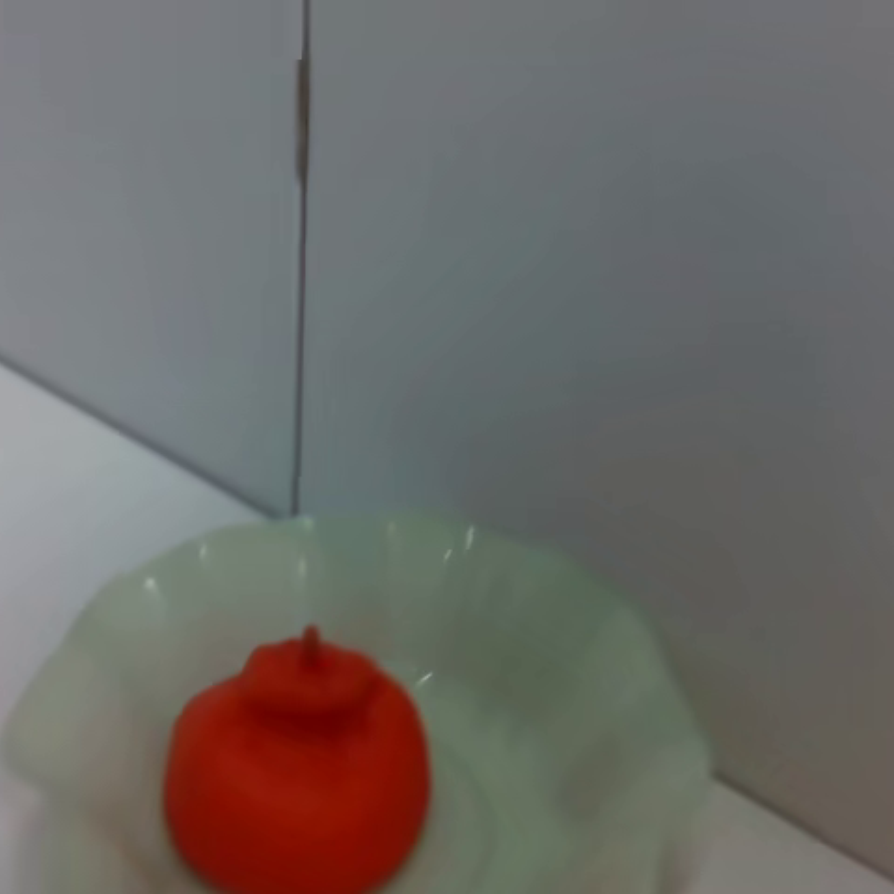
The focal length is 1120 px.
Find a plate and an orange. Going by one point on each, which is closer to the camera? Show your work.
Plate: at (630, 669), depth: about 39.7 cm
Orange: at (298, 773), depth: about 34.7 cm
Compare the depths: 34.7 < 39.7
Closer to the camera: orange
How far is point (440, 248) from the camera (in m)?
0.417
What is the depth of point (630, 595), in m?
0.428
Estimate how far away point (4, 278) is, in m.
0.597
